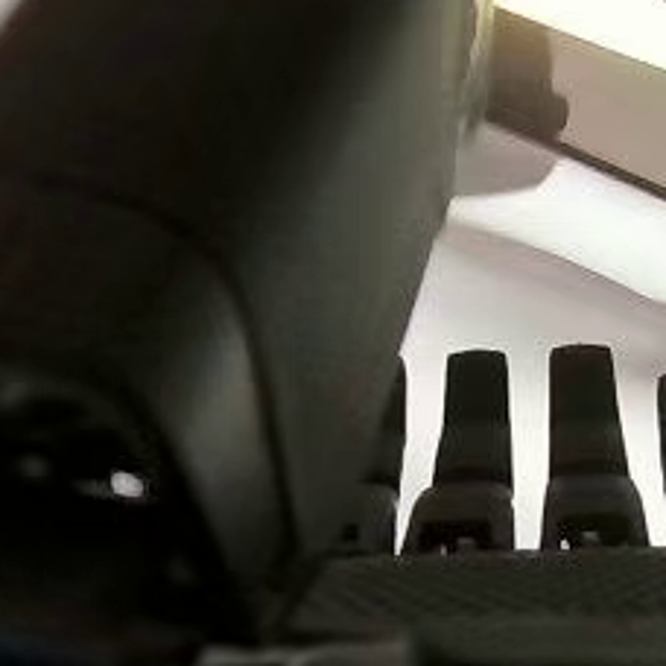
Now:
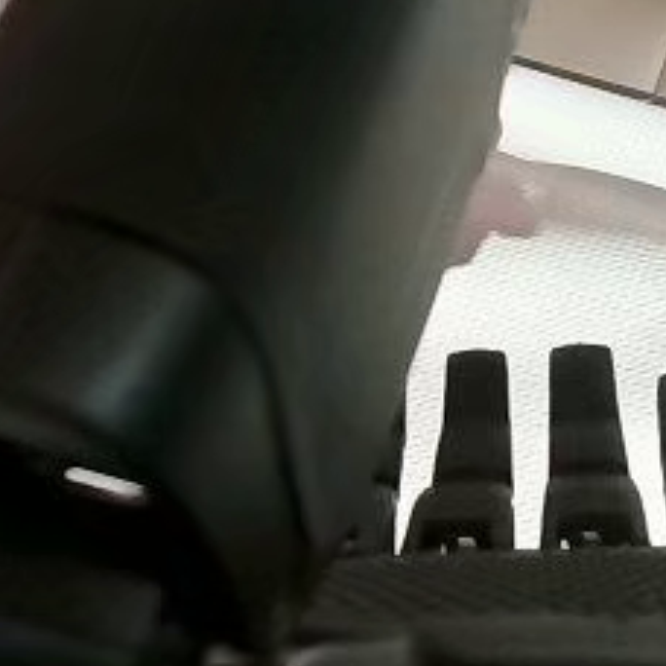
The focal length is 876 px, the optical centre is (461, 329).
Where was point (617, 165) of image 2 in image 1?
out of view
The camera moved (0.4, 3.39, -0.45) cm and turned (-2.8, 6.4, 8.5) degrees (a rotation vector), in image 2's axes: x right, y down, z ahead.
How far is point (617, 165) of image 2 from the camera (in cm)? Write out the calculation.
Match in image 1: out of view, so can't triangulate
Estimated depth: about 40.9 cm
